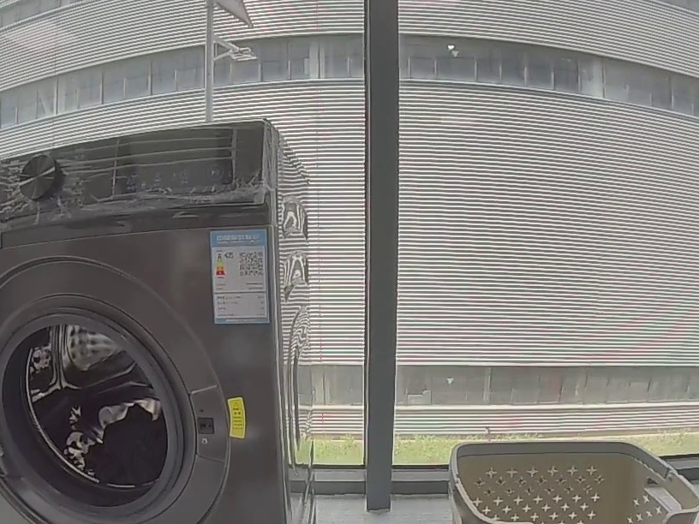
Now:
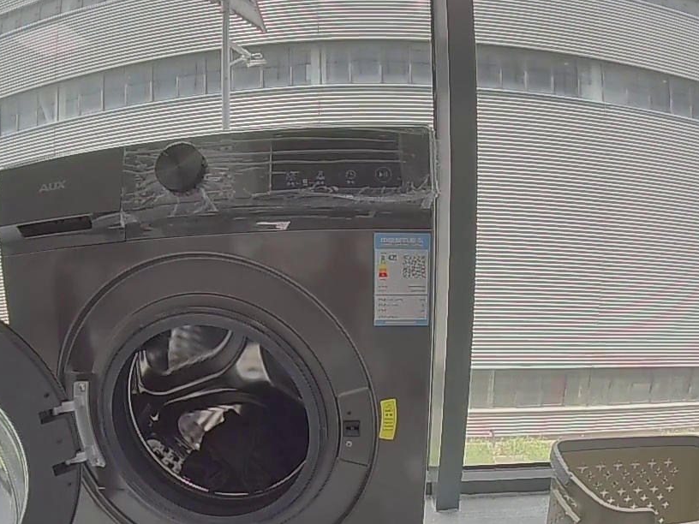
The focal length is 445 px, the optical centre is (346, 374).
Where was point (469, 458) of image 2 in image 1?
[403, 457]
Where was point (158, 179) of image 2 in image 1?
[23, 189]
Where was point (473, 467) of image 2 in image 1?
[405, 467]
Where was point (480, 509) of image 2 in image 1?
[410, 510]
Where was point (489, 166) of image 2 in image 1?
[420, 157]
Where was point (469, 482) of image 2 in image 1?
[400, 482]
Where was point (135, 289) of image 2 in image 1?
[13, 292]
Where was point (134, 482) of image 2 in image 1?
[28, 471]
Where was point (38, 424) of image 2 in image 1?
out of view
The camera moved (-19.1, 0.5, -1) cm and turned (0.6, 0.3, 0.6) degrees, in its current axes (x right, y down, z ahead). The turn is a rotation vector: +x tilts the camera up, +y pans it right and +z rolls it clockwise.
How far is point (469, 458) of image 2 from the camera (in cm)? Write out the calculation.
Same point in image 1: (403, 457)
Lens distortion: small
Without the rotation = (403, 457) rotated by (-0.6, -0.3, -0.6) degrees = (402, 461)
Parallax in x = 402 - 469 = -67 px
Pixels from centre = 402 - 346 = 56 px
Depth = (focal length * move right - pixels from centre * move ahead) / parallax = (445 * (-19.1) - 56 * (-1)) / (-67) = (-8499.5 - (-56)) / (-67) = -8443.5 / (-67) = 126.0 cm
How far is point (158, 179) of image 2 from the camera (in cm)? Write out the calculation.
Same point in image 1: (23, 189)
Lens distortion: too large to triangulate
Estimated depth ≈ 47.3 cm
